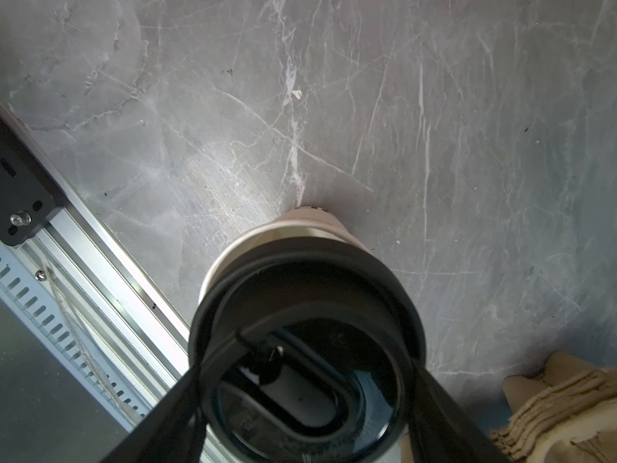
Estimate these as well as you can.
Q1. Does pixel (398, 431) appear deeper in the image than pixel (466, 171)?
A1. no

Q2. What's the distance between pixel (557, 223) and pixel (398, 431) (centimetres)? Digits only.
A2. 21.7

Q3. From this vantage point, how far off is pixel (20, 292) (centimetres)? Digits only.
A3. 25.0

Q4. is pixel (402, 65) closer than 8 cm to the camera
A4. no

Q5. In this photo, does pixel (110, 136) lie less than 13 cm from the point the shot was taken from?
A5. no

Q6. What is the depth value of pixel (94, 125) (centimetres)? Digits only.
A6. 20.9

Q7. What is the distance between the camera and pixel (557, 223) (centimetres)? Digits only.
A7. 20.7

